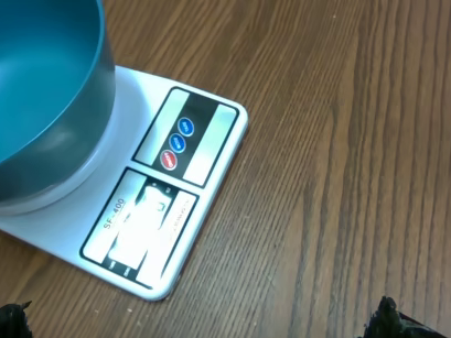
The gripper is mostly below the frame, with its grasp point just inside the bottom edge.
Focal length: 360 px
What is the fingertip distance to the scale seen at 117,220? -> Looks like 15.2 centimetres.
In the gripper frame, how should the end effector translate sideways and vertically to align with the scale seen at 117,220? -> The gripper should go 5.7 centimetres left and 4.4 centimetres down.
